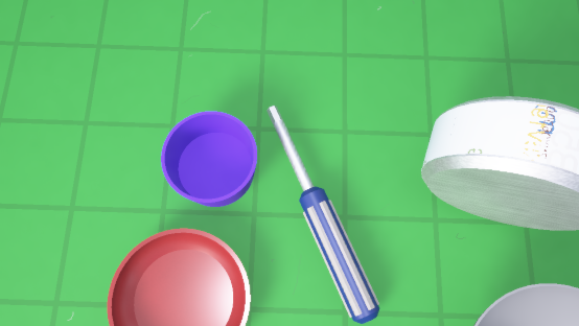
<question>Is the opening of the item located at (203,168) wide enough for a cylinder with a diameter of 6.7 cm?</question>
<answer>No.</answer>
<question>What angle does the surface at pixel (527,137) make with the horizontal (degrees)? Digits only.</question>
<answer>19</answer>
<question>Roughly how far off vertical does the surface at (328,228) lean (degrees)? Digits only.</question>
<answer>84</answer>
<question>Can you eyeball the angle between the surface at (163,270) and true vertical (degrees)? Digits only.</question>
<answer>90</answer>
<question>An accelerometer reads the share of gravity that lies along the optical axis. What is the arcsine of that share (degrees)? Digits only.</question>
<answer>74</answer>
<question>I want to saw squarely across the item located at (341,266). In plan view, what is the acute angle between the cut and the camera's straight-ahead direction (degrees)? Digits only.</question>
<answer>66</answer>
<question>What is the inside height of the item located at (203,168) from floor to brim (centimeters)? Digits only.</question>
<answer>2.2</answer>
